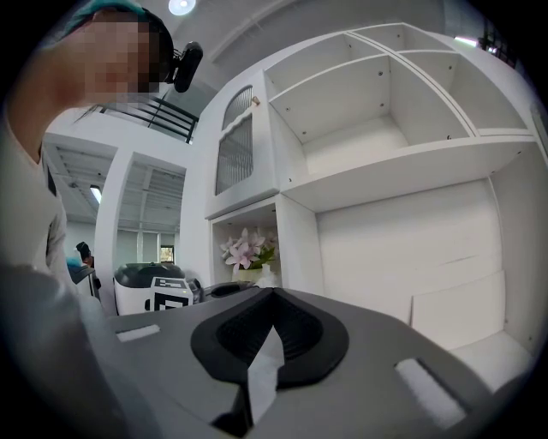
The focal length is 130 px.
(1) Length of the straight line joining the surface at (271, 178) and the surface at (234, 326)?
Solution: Approx. 245 mm
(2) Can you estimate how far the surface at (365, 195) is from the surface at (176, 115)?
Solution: Approx. 3106 mm
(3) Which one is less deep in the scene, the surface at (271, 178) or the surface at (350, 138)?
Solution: The surface at (271, 178)
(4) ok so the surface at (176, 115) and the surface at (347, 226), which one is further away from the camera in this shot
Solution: The surface at (176, 115)
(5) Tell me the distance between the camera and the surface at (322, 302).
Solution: Approx. 82 mm
